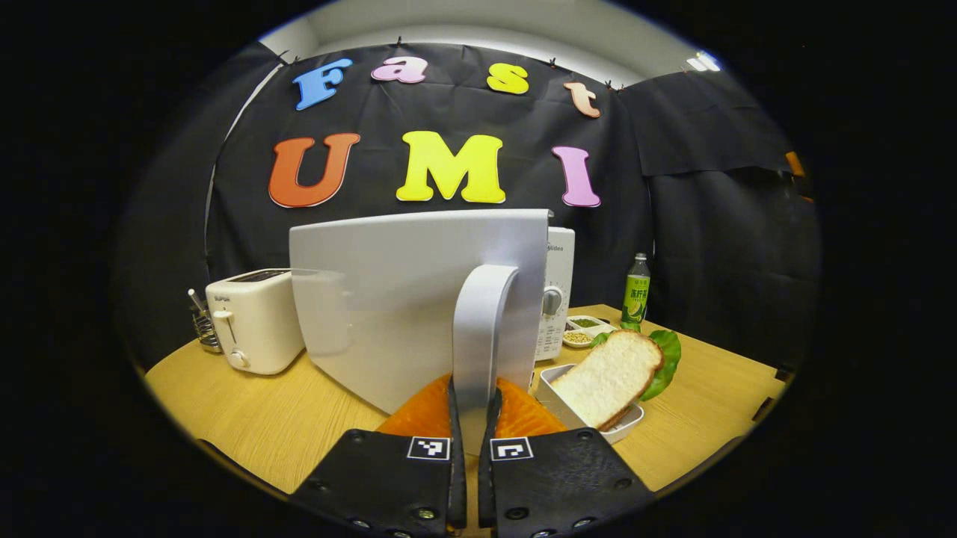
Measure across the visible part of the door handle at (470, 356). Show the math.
Physical size ≈ 2.1 cm
Opposite edges: (452, 353), (496, 361)
Size in pixels = √((496 - 452)² + (361 - 353)²) = 45 px
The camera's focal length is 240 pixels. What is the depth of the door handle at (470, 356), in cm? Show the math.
Distance from the camera = focal length · physical size / size in pixels = 240 · 2.1 / 45 = 11.2 cm
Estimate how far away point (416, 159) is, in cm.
66.3
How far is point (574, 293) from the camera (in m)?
0.81
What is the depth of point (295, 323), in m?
0.31
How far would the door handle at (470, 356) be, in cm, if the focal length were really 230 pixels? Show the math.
Distance from the camera = focal length · physical size / size in pixels = 230 · 2.1 / 45 = 10.7 cm
